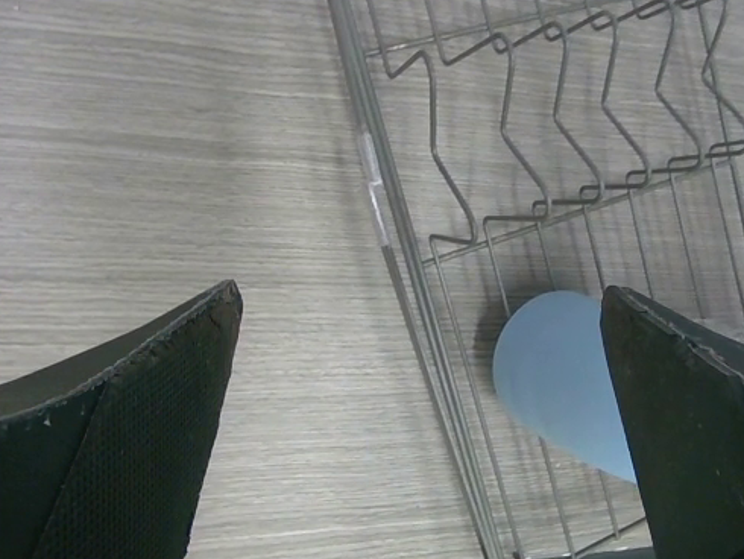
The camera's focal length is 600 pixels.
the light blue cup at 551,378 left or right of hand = Right.
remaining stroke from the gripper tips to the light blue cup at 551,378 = 4 centimeters.
